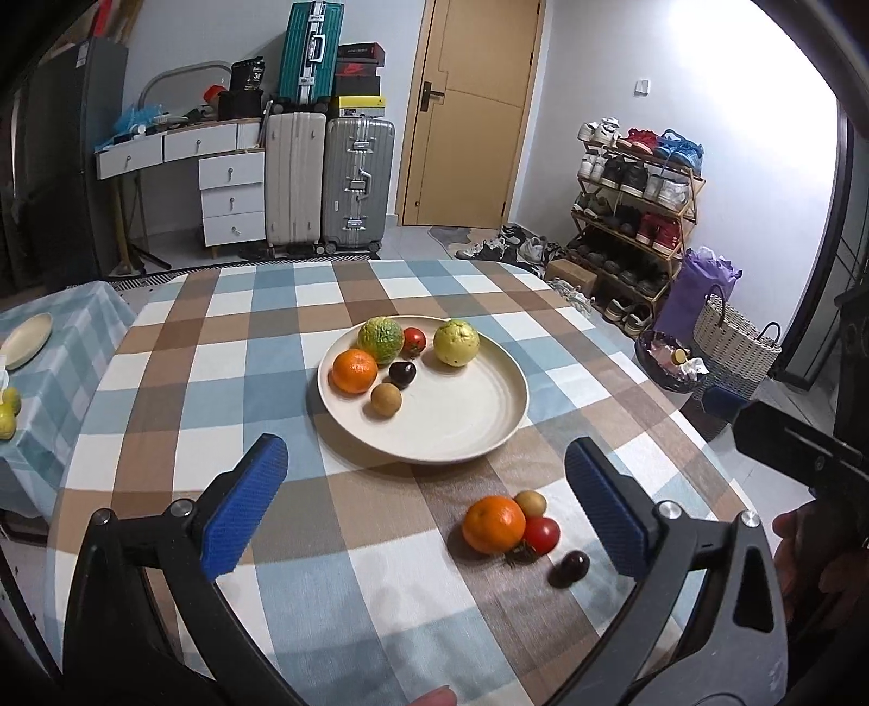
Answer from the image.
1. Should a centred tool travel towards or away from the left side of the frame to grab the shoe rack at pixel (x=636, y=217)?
away from
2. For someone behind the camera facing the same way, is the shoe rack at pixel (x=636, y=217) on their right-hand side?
yes
